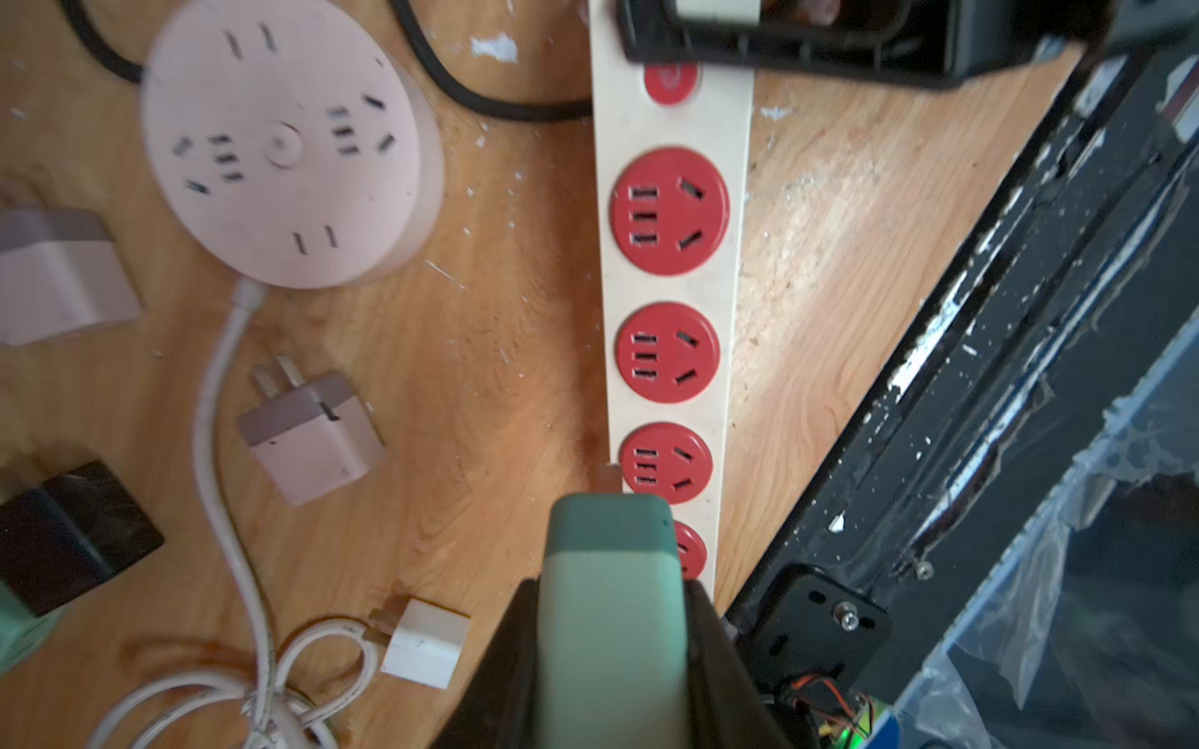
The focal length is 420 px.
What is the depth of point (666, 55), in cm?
11.4
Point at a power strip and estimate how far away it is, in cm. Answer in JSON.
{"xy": [669, 285], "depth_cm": 14.2}
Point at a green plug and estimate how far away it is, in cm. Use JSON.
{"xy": [610, 538], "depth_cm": 7.9}
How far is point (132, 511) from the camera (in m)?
0.209
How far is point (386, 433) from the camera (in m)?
0.212
